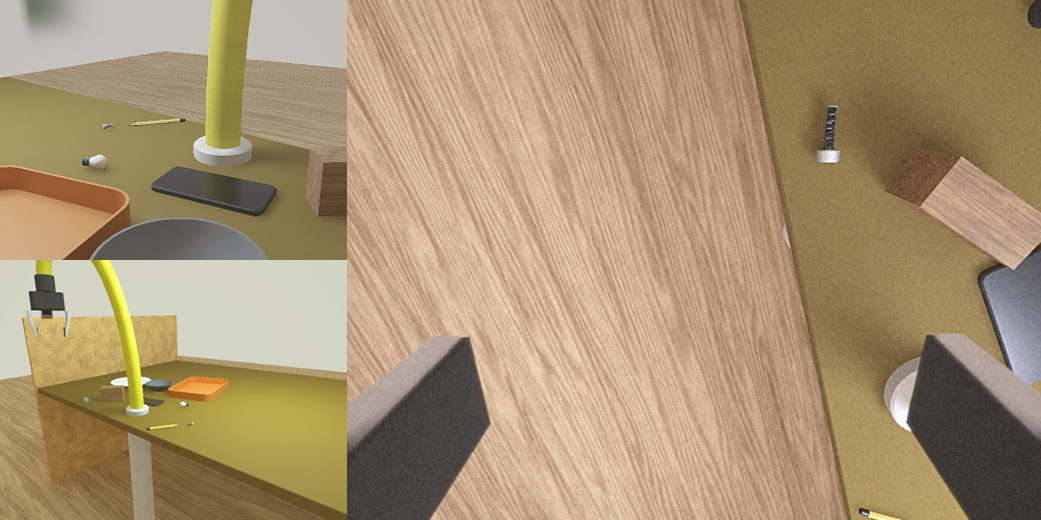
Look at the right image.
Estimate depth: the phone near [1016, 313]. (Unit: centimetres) Depth: 40.2 cm.
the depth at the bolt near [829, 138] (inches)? I'd estimate 13.6 in.
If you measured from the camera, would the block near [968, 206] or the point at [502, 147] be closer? Looks like the block near [968, 206].
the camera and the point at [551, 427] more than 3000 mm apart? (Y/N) N
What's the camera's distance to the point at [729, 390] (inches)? Its depth is about 47.6 in.
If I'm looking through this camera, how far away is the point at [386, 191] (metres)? 1.025 m from the camera.
